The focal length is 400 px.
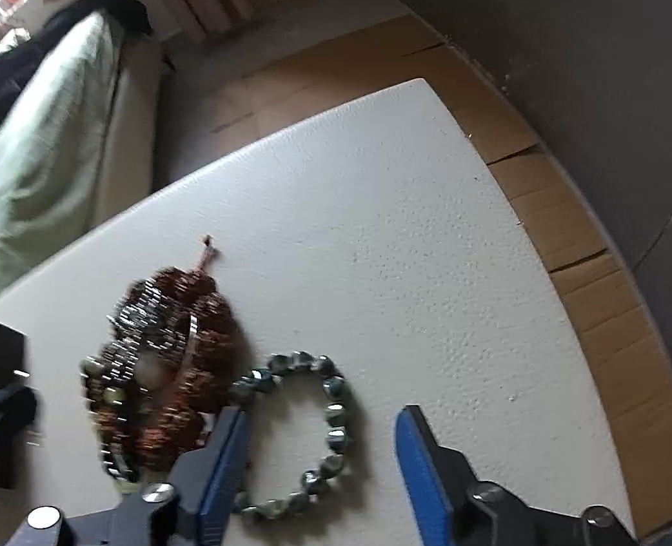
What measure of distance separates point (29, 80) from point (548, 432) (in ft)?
3.578

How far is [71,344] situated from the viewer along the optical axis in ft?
0.670

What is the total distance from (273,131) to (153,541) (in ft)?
3.164

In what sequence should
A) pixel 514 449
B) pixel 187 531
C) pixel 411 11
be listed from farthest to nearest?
1. pixel 411 11
2. pixel 514 449
3. pixel 187 531

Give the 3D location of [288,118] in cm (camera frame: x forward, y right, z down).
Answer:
(93.2, -11.3, -38.5)

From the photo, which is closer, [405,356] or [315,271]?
[405,356]

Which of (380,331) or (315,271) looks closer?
(380,331)

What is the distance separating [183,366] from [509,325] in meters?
0.136

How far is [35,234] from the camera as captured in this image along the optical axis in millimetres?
416

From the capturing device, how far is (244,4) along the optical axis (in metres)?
1.172

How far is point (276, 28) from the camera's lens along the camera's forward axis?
1208mm

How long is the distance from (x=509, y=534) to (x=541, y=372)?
79 millimetres

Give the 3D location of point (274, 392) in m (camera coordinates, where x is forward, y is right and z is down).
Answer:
(0.154, -0.025, 0.048)

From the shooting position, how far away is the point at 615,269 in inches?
21.51

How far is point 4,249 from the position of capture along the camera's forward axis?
1.170 feet

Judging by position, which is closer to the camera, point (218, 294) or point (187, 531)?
point (187, 531)

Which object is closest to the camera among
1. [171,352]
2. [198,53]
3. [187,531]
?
[187,531]

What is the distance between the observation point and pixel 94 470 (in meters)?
0.161

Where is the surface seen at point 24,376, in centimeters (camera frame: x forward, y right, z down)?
(20.8, -21.9, 6.6)

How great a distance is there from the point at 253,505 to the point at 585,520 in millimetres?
121

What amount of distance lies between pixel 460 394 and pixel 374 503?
0.162ft

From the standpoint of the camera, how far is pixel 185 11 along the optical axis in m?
1.116

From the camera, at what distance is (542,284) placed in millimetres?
138
